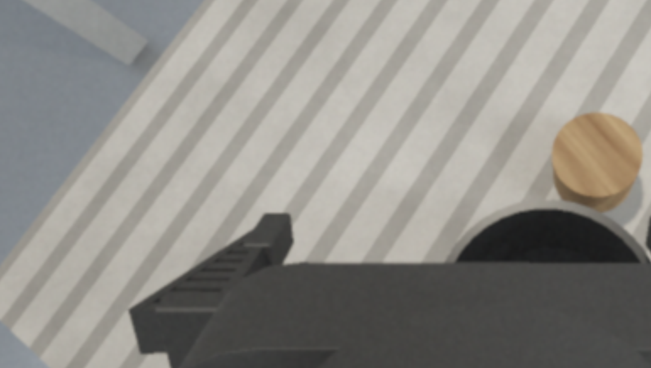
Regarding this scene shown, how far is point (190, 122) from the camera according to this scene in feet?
1.169

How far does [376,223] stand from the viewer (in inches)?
11.51

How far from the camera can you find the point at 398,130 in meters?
0.301

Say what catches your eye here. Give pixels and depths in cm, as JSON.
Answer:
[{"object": "cylinder", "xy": [596, 161], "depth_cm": 22.1}]

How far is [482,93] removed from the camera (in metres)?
0.287

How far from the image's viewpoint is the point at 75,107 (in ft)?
5.569
